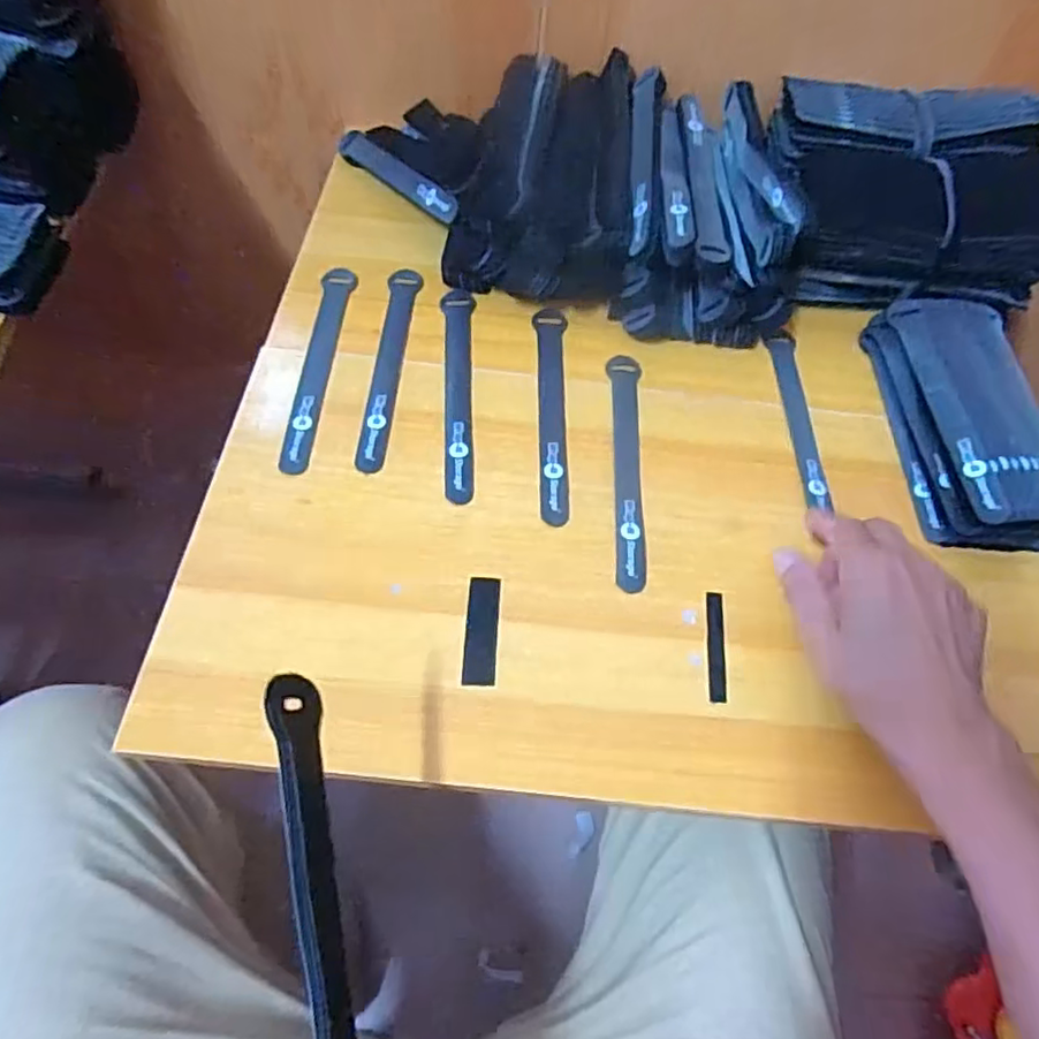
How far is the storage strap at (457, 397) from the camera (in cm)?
51.9
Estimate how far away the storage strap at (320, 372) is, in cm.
52.3
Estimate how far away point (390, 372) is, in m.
0.528
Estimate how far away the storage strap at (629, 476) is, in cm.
49.7
